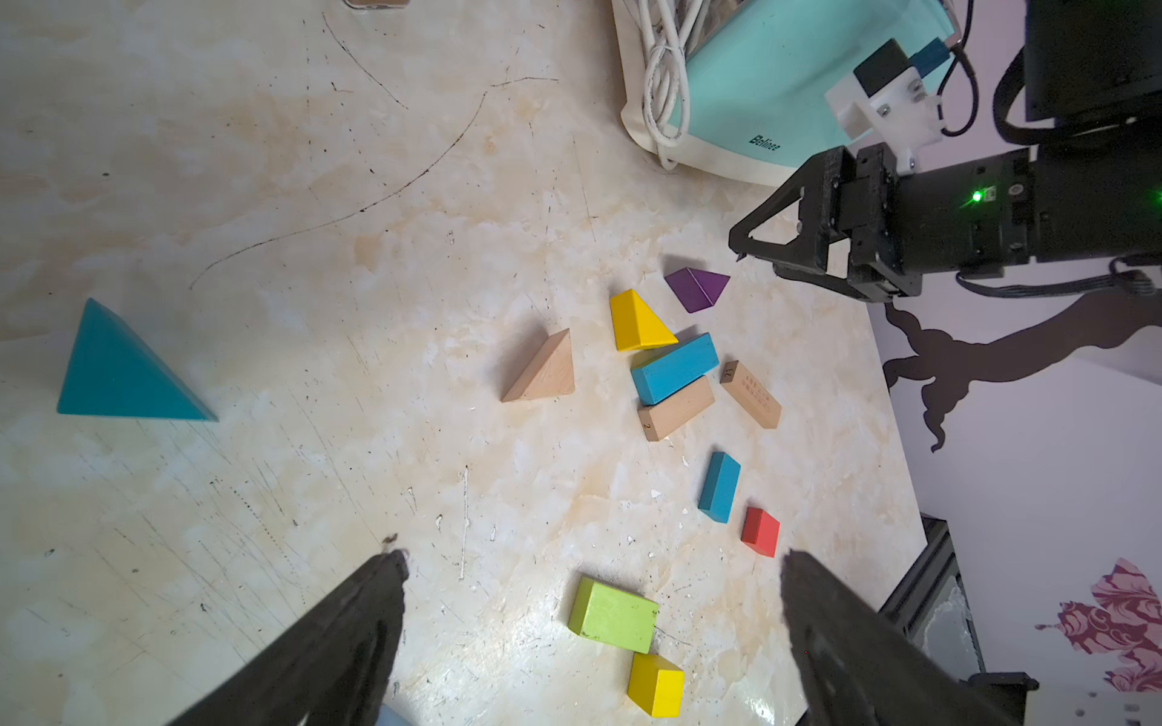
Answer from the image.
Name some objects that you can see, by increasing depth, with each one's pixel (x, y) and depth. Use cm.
1. blue triangular block: [111, 371]; 15.0 cm
2. wooden triangular block: [550, 373]; 25.4 cm
3. green block: [605, 614]; 26.3 cm
4. yellow cube: [656, 684]; 26.5 cm
5. yellow triangular block: [636, 327]; 30.2 cm
6. wooden rectangular block: [658, 421]; 31.5 cm
7. blue rectangular block: [655, 380]; 32.0 cm
8. blue rectangular block: [718, 491]; 34.4 cm
9. purple pyramid block: [697, 290]; 35.0 cm
10. red block: [761, 530]; 36.3 cm
11. wooden rectangular block: [741, 385]; 38.4 cm

